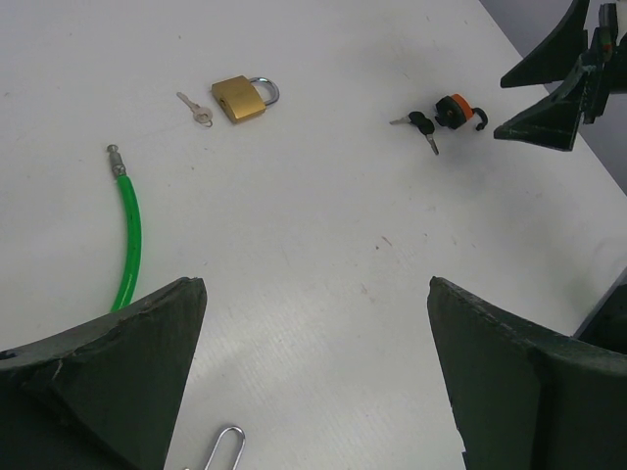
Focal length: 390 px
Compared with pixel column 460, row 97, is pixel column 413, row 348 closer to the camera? Yes.
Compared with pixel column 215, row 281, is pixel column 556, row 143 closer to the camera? No.
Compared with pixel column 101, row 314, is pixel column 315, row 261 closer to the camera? No.
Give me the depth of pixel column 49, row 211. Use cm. 31.8
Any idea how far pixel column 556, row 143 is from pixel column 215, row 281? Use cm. 38.2
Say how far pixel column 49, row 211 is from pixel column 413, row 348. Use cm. 36.3
